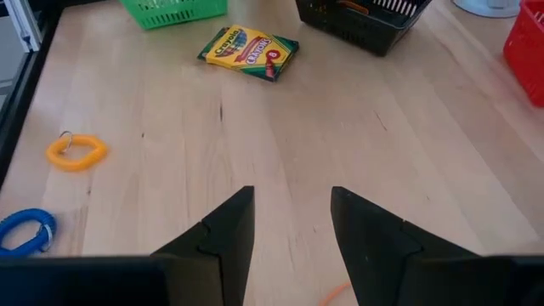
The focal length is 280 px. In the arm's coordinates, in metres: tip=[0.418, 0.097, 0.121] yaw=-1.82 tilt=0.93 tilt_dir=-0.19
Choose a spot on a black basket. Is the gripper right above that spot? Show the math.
Black basket: pixel (375, 28)
Spot straight below the gripper: (298, 264)
Gap right in the picture: about 0.099 m
Gap up in the picture: about 0.240 m
Picture right, in the arm's axes = (cos(yaw), sin(yaw)) = (cos(-1.82), sin(-1.82)) = (-0.247, -0.969)
Picture up, in the arm's axes = (-sin(yaw), cos(yaw)) = (0.969, -0.247)
Move = gap right * picture right + gap up * picture up = 0.099 * (-0.247, -0.969) + 0.240 * (0.969, -0.247) = (0.208, -0.155) m
Goal = tip + move = (0.418, 0.097) + (0.208, -0.155) = (0.626, -0.058) m
Length of the move = sqrt(0.208^2 + (-0.155)^2) = 0.259 m
Lined up (within 0.02 m)? 0.259 >= 0.02, so no
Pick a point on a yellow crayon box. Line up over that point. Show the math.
Yellow crayon box: pixel (252, 52)
Spot straight below the gripper: (298, 264)
Gap right in the picture: about -0.044 m
Gap up in the picture: about 0.248 m
Picture right, in the arm's axes = (cos(yaw), sin(yaw)) = (cos(-1.82), sin(-1.82)) = (-0.247, -0.969)
Picture up, in the arm's axes = (-sin(yaw), cos(yaw)) = (0.969, -0.247)
Move = gap right * picture right + gap up * picture up = -0.044 * (-0.247, -0.969) + 0.248 * (0.969, -0.247) = (0.251, -0.019) m
Goal = tip + move = (0.418, 0.097) + (0.251, -0.019) = (0.669, 0.078) m
Length of the move = sqrt(0.251^2 + (-0.019)^2) = 0.252 m
Lined up before the move (within 0.02 m)? 0.252 >= 0.02, so no
